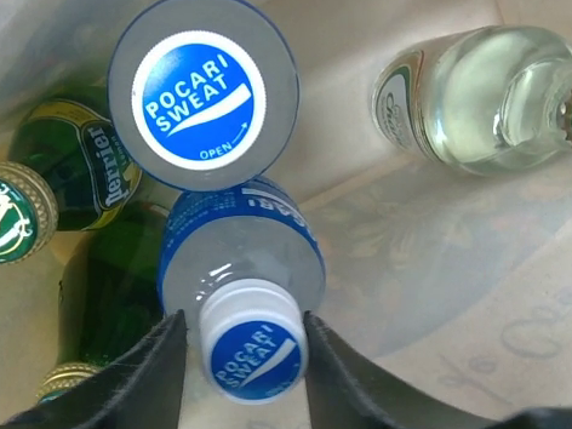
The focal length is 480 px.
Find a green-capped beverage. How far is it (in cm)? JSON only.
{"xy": [491, 99], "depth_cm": 18.5}
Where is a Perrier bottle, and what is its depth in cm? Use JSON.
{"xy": [69, 175], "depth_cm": 17.0}
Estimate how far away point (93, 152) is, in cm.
18.0
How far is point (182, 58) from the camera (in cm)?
9.9
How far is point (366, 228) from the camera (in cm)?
27.0
